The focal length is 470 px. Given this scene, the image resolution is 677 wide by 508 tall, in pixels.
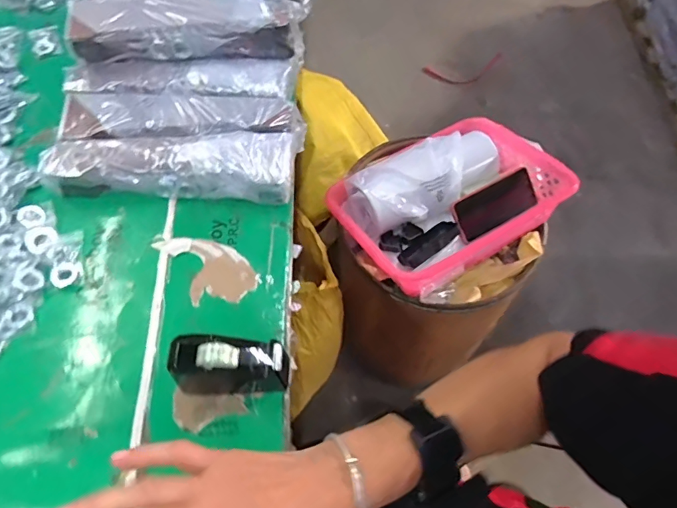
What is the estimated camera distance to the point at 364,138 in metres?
1.034

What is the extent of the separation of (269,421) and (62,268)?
31.2 centimetres

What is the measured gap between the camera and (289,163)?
23.43 inches

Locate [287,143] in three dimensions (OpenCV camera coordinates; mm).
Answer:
(-65, -138, 602)

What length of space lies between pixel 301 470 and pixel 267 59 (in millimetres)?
562

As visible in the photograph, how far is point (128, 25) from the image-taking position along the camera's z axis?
64.7cm

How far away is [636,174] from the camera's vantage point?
48.57 inches

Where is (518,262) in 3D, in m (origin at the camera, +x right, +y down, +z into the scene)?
(0.300, 0.016, 0.774)

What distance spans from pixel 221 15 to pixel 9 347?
1.632ft

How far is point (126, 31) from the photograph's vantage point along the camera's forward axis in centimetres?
64.8

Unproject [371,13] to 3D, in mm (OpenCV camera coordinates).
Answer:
(137, -983, 1989)

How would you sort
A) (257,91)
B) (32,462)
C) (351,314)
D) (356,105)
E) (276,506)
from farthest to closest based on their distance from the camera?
(356,105), (351,314), (257,91), (32,462), (276,506)

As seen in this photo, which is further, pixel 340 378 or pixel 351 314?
pixel 340 378

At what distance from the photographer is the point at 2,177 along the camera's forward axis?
611 mm

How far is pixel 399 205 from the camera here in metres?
0.753

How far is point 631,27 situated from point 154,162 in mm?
1609

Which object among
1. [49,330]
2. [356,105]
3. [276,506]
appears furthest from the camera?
[356,105]

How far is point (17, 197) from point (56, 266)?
0.429ft

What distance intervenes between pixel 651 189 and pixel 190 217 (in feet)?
3.919

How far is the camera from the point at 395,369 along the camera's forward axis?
998 millimetres

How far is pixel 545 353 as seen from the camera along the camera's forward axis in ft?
1.194

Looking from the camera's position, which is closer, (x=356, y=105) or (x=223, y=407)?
(x=223, y=407)

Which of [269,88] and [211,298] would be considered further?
[269,88]
